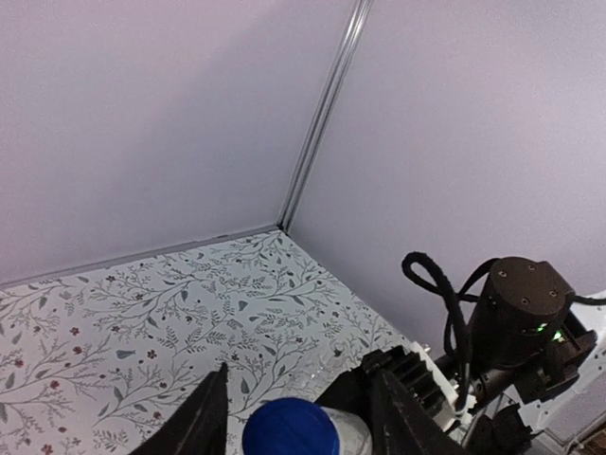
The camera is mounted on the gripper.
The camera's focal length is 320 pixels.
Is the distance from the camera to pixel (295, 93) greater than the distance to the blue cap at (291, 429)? yep
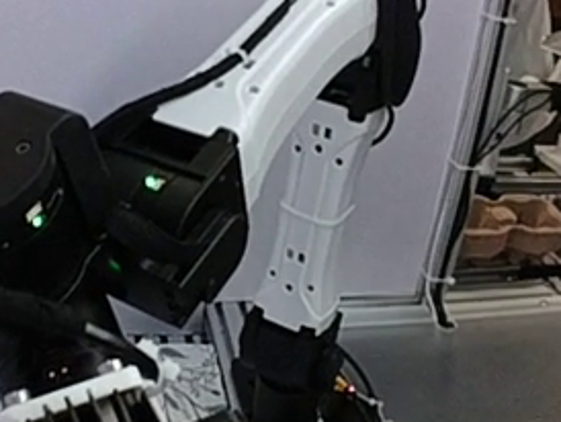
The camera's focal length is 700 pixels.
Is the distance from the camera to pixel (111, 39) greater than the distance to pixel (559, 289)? nope
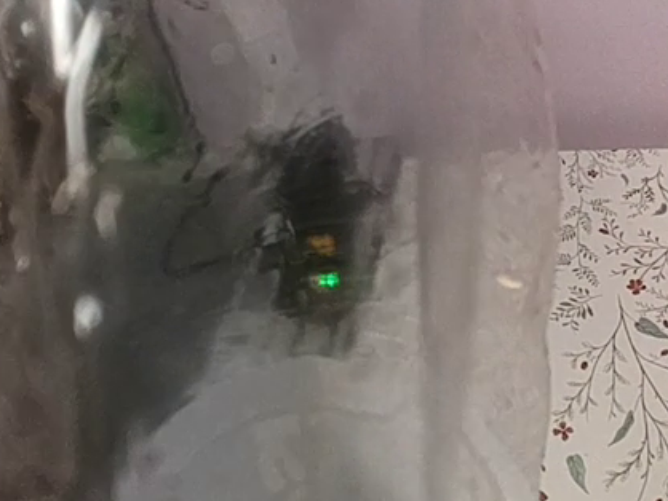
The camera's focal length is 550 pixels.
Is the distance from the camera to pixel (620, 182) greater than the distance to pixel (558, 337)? yep
